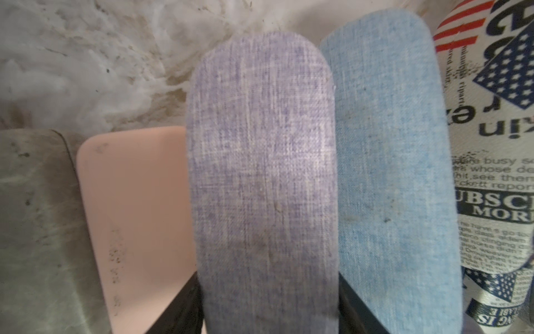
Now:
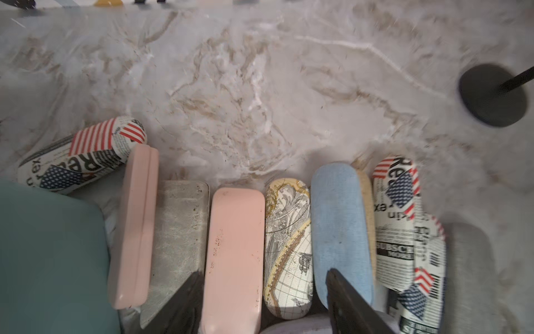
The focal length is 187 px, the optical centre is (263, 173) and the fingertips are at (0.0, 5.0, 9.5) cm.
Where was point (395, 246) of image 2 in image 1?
[495, 196]
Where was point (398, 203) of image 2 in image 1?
[520, 97]
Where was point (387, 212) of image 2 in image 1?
[477, 124]
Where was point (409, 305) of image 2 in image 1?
[493, 285]
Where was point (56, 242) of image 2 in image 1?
out of view
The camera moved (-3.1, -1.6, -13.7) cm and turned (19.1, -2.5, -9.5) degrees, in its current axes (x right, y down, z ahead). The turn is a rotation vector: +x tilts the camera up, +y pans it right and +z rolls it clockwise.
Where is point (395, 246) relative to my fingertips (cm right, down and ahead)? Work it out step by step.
In image 1: (495, 196)
Lens distortion: small
Without the rotation = (495, 196) rotated by (-19.1, 2.5, 9.5) degrees = (541, 318)
Shift in x = 541 - 395 = 146 px
Pixels from centre = 541 - 263 = 278 px
Depth = (focal length * move right - pixels from centre * move ahead) / shift = (187 * (-3.1) - 278 * (-13.7)) / 146 = (-579.7 - (-3808.6)) / 146 = 3228.9 / 146 = 22.1 cm
Right of the camera ~ 15.6 cm
Down from the camera ~ 8.0 cm
From the fingertips = (right, down, depth) - fingertips = (15.6, 8.0, 22.1) - (0.0, 5.0, 9.5) = (15.6, 3.0, 12.6) cm
Between the fingers? no
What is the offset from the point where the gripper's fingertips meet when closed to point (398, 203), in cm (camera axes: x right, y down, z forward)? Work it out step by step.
In image 1: (520, 97)
Lens distortion: small
Without the rotation = (520, 97) rotated by (-19.1, 2.5, 9.5) degrees = (538, 204)
Shift in x = 538 - 398 = 140 px
Pixels from centre = 538 - 263 = 275 px
Depth = (focal length * move right - pixels from centre * move ahead) / shift = (187 * (-3.1) - 275 * (-13.7)) / 140 = (-579.7 - (-3767.5)) / 140 = 3187.8 / 140 = 22.8 cm
Right of the camera ~ 16.5 cm
Down from the camera ~ 3.4 cm
From the fingertips = (right, down, depth) - fingertips = (16.5, 3.4, 22.8) - (0.0, 5.0, 9.5) = (16.5, -1.6, 13.3) cm
Between the fingers? no
